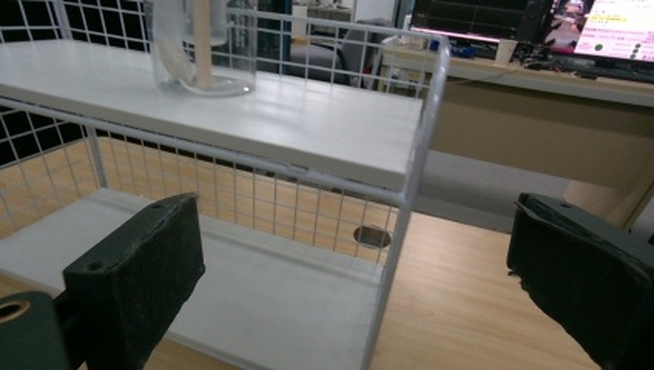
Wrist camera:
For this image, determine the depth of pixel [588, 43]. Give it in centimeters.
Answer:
155.6
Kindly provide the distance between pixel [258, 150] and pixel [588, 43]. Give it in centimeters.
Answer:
198.3
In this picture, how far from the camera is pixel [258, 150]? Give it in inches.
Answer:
6.8
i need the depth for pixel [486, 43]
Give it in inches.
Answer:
65.5
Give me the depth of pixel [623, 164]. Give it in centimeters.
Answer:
141.7
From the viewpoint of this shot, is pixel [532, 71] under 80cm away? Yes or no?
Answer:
No.
